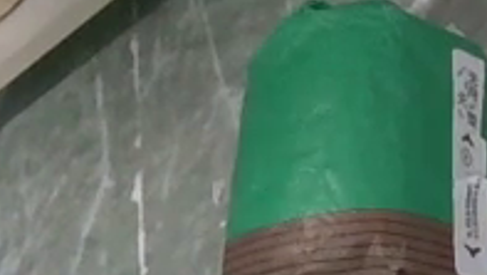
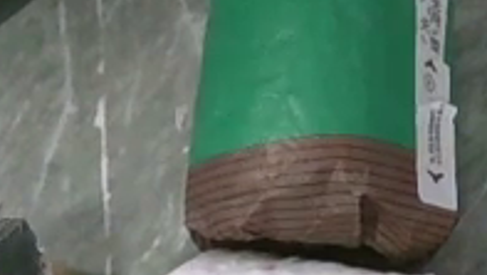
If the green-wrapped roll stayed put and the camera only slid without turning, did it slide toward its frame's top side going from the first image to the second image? no
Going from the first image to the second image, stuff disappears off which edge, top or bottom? top
